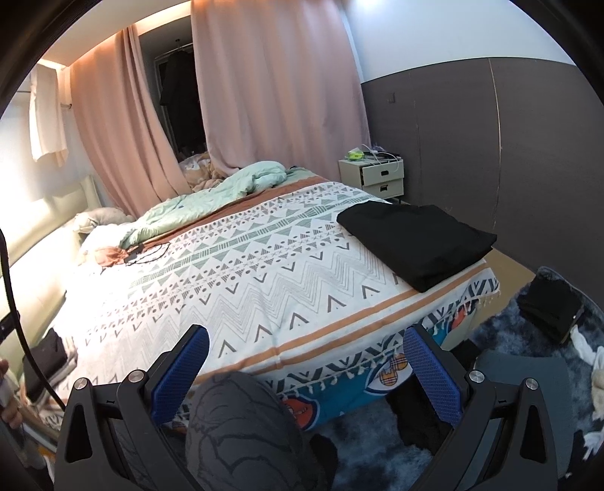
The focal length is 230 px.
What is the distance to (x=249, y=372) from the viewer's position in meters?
0.390

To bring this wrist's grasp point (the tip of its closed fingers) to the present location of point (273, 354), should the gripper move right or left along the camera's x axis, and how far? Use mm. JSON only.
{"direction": "left", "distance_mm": 61}

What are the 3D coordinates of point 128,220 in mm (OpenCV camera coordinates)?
(-1448, -327, 1500)

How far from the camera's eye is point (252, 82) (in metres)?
1.429

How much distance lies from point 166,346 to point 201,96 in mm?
1706

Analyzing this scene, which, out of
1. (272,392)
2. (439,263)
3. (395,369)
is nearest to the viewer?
(272,392)

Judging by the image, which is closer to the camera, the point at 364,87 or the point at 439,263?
the point at 439,263

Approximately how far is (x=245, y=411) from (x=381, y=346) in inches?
11.57

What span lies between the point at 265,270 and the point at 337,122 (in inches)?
67.98

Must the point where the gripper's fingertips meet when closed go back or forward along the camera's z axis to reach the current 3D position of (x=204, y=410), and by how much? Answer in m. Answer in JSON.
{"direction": "forward", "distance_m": 0.145}

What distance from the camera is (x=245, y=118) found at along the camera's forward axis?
157.7cm

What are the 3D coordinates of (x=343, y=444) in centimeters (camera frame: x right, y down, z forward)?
(11.5, 56.5, 54.7)

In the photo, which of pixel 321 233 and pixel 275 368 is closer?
pixel 275 368

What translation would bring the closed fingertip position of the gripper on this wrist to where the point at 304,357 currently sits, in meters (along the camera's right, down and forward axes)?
(-0.003, 0.141, 0.273)

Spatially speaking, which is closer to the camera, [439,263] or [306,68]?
[439,263]

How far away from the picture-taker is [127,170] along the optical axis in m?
1.388

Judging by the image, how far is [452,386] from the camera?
63 mm

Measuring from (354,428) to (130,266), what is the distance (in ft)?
3.829

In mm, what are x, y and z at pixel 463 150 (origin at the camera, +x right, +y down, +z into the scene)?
(997, -693, 1118)

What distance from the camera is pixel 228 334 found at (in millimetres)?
450

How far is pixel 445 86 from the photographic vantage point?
3.214 feet

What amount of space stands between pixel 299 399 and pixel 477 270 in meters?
0.536

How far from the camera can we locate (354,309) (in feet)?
1.482

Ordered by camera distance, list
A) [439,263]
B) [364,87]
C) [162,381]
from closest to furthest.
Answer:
1. [162,381]
2. [439,263]
3. [364,87]

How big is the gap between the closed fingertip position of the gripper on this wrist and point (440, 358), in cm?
7.4

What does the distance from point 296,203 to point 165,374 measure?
1.014 meters

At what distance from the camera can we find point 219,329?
0.466m
